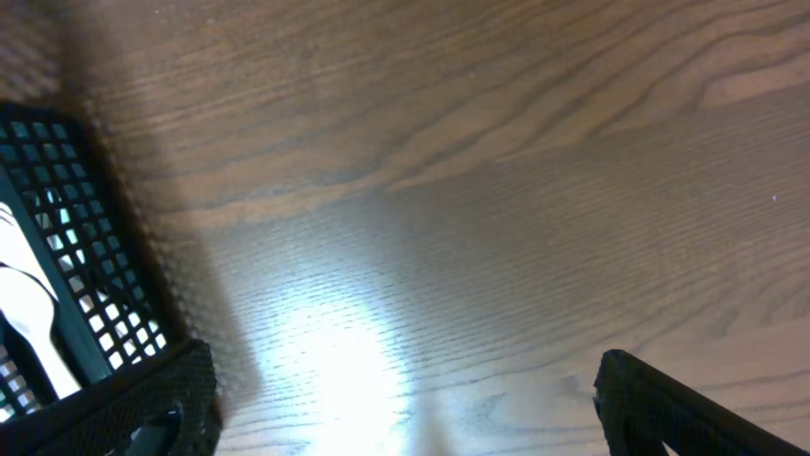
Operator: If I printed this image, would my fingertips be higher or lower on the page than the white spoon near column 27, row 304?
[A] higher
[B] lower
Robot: [B] lower
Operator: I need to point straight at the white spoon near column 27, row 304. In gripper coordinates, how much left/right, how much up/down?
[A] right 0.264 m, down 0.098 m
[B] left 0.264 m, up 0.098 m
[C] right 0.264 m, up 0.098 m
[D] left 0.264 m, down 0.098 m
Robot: [D] left 0.264 m, down 0.098 m
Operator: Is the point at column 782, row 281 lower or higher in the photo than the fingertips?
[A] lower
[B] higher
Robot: [B] higher
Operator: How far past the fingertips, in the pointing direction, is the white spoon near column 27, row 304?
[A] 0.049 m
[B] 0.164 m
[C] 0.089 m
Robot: [B] 0.164 m
